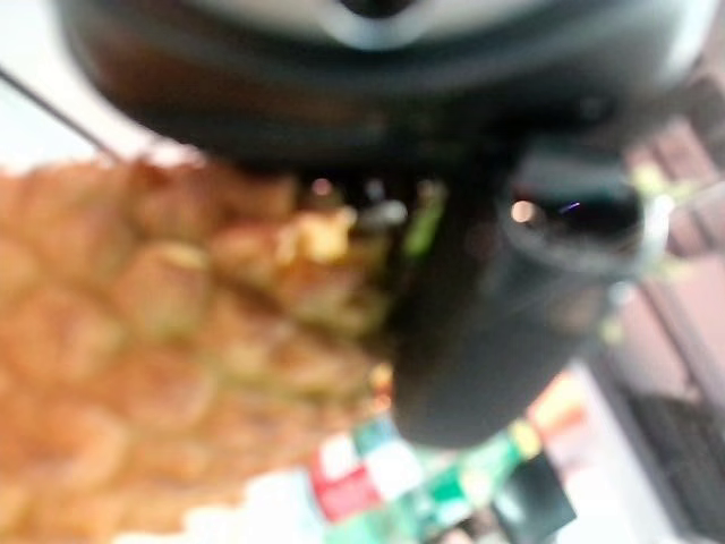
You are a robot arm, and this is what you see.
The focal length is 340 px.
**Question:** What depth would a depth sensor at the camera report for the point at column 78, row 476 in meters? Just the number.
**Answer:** 0.065

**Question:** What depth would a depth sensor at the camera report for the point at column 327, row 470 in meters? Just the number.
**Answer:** 0.258

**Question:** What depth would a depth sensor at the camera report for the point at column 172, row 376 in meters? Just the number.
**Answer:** 0.070

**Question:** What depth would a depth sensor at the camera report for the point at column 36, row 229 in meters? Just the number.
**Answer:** 0.068

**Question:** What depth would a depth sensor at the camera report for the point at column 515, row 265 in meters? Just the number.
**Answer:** 0.052

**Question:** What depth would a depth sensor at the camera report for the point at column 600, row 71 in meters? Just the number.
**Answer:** 0.048

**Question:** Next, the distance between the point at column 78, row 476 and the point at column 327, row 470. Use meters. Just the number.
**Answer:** 0.220

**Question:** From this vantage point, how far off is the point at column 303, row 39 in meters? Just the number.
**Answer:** 0.047

